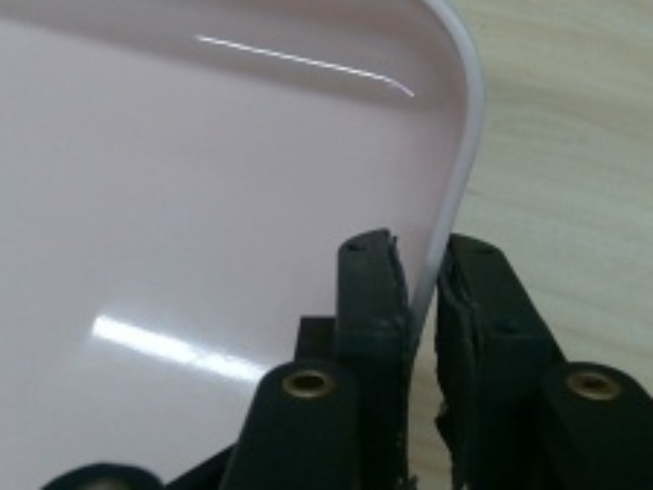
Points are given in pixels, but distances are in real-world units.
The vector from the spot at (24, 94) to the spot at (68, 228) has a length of 0.045 meters.
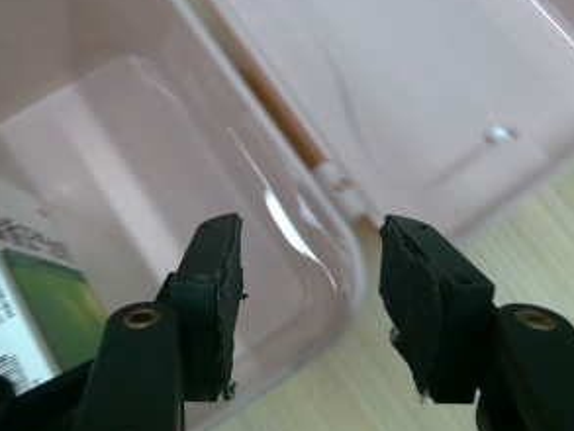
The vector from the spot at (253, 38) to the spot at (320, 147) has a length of 0.053 meters.
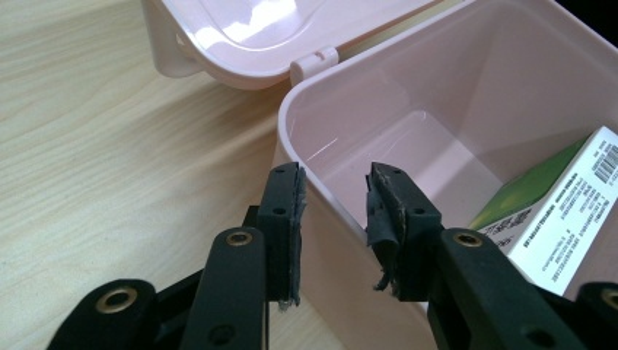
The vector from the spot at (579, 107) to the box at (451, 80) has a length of 0.091 meters.
